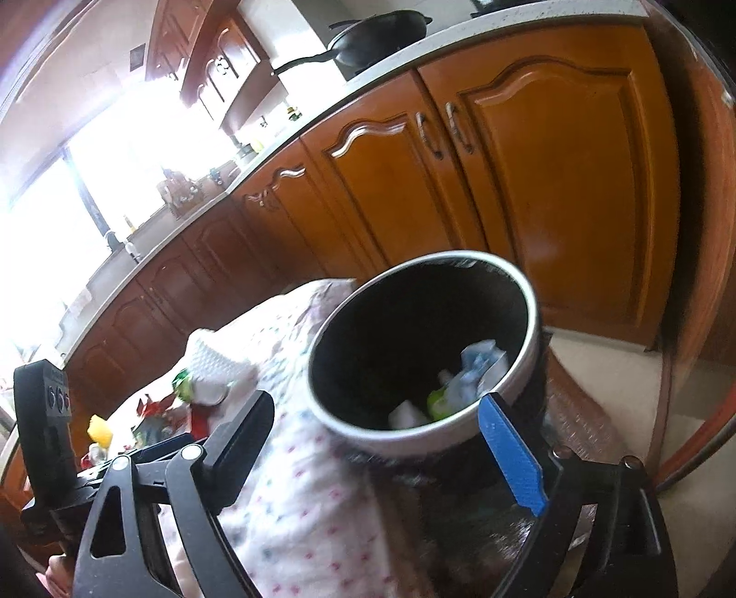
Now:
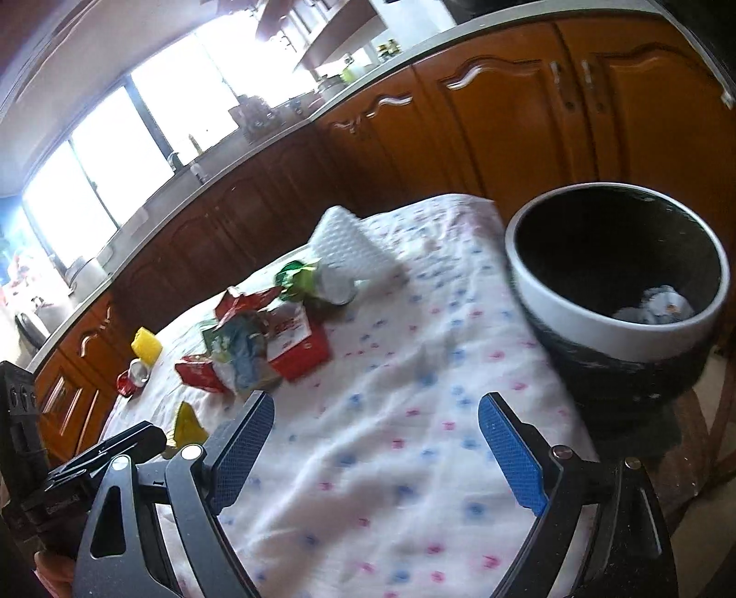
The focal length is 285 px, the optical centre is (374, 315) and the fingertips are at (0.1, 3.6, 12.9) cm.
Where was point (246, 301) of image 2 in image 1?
[151, 408]
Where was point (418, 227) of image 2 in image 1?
[275, 326]
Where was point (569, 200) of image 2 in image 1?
[393, 281]
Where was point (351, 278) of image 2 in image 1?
[220, 383]
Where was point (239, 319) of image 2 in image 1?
[151, 419]
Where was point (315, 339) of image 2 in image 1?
[197, 433]
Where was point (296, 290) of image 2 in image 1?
[184, 396]
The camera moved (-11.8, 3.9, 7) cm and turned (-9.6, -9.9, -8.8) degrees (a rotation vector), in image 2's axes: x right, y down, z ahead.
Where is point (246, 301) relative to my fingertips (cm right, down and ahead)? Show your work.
Same point in image 1: (151, 408)
Lens distortion: too large to triangulate
Depth by eye ≈ 23.9 cm
Right of the camera ≈ -11.5 cm
Down from the camera ≈ -1.3 cm
Offset = (right, down, depth) - fingertips = (-11.5, -1.3, 23.9) - (0.1, 3.6, 12.9) = (-11.6, -4.9, 11.0) cm
Would the fingertips close on that exact spot? no
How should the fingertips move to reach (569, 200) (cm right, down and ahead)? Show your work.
Same point in image 1: (393, 281)
Lens distortion: too large to triangulate
Depth by eye ≈ 21.3 cm
Right of the camera ≈ 19.2 cm
Down from the camera ≈ -11.4 cm
Offset = (right, down, depth) - fingertips = (19.2, -11.4, 21.3) - (0.1, 3.6, 12.9) = (19.1, -15.0, 8.4) cm
Would the fingertips close on that exact spot? no
